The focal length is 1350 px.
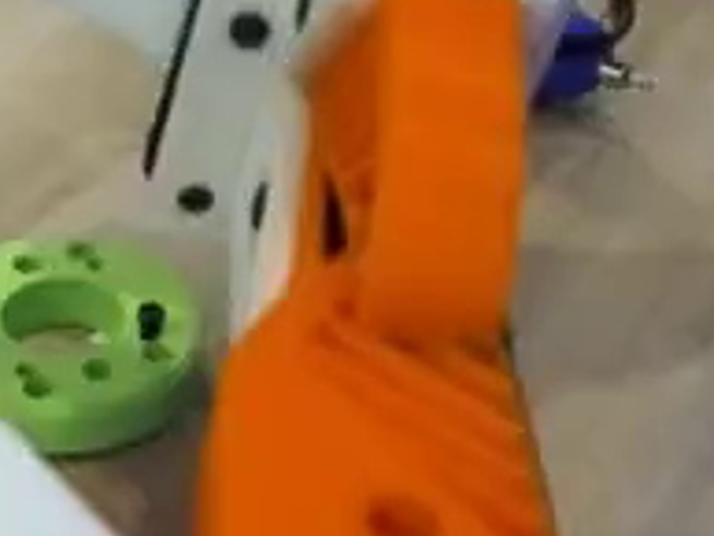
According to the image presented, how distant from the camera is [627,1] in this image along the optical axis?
0.64 meters

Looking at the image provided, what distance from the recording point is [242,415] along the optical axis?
0.15m

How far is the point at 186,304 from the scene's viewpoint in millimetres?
424

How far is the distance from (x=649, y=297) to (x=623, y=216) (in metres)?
0.05

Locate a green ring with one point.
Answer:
[61,334]

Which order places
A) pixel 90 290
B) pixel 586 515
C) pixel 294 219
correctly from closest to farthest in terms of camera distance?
pixel 294 219 → pixel 586 515 → pixel 90 290

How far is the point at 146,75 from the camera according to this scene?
0.58 meters

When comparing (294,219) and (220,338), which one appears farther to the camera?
(220,338)

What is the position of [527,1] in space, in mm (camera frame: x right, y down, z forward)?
(23, -37, 188)

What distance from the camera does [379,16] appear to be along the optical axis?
0.604 feet

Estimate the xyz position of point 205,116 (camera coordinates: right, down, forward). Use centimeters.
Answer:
(-3.0, -3.0, 26.4)

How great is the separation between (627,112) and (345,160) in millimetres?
435

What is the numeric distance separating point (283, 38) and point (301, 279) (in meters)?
0.08

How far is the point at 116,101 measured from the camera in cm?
56.4

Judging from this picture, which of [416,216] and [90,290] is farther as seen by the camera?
[90,290]

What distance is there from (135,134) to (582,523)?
0.815ft

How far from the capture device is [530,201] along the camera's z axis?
533mm

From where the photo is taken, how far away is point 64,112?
0.55m
